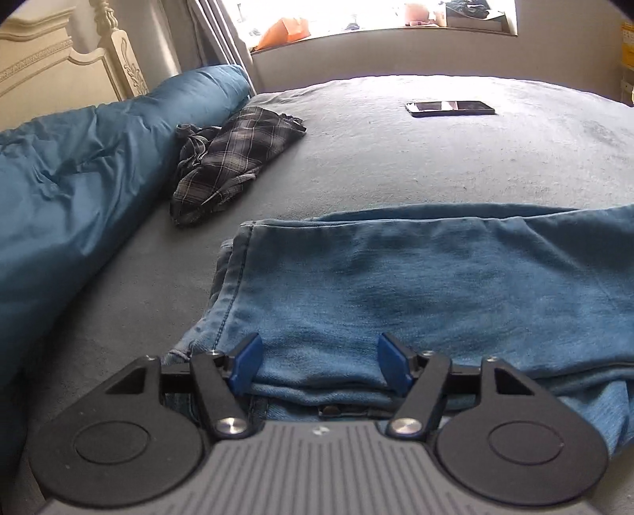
The camera sees the spot at x=572, y=203 at a depth of 221 mm.
As the crow flies, the spot at x=237, y=472 to the spot at x=478, y=225 is 221 mm.
Of the spot at x=177, y=63 and the spot at x=237, y=472, the one in front from the camera's view is the spot at x=237, y=472.
Out of the spot at x=522, y=261 and the spot at x=405, y=185, closest to the camera is the spot at x=522, y=261.
The spot at x=422, y=271 lies at roughly 196 mm from the camera.
The spot at x=478, y=225 has a depth from the camera of 204 mm.
